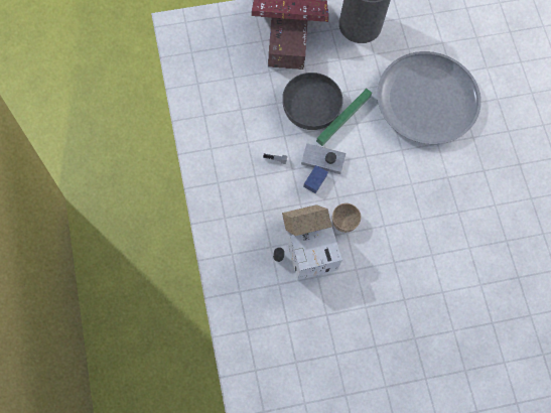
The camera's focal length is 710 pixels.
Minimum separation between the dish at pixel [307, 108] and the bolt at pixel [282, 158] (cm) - 5.2 cm
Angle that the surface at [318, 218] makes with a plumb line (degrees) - 64°
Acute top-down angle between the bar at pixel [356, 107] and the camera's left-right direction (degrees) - 48°
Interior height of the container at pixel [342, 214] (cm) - 1.3 cm
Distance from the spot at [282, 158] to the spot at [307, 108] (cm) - 9.6 cm
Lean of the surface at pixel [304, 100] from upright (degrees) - 90°
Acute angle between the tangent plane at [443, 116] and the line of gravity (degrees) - 90°
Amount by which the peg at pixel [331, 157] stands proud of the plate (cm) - 0.7 cm
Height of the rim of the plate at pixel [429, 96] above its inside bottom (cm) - 0.9 cm
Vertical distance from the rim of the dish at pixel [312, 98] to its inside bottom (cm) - 1.3 cm
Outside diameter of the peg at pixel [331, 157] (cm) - 1.6 cm
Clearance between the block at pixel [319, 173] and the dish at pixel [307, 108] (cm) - 6.1 cm
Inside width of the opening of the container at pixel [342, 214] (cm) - 3.9 cm
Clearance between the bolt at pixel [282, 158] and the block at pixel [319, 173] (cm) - 3.9 cm
